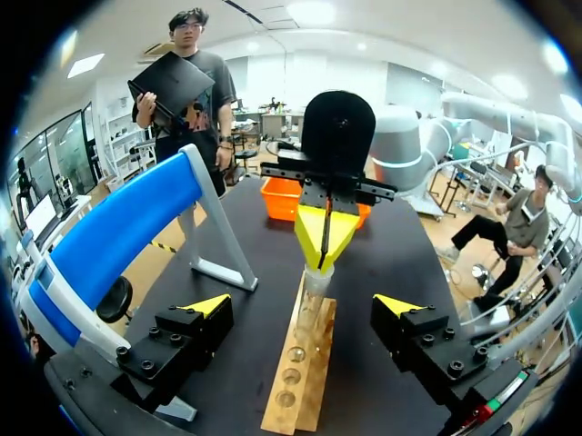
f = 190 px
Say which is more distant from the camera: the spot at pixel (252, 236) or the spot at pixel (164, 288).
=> spot at pixel (252, 236)
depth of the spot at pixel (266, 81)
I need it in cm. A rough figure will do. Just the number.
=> 402
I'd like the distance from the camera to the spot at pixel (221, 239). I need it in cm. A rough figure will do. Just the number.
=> 30
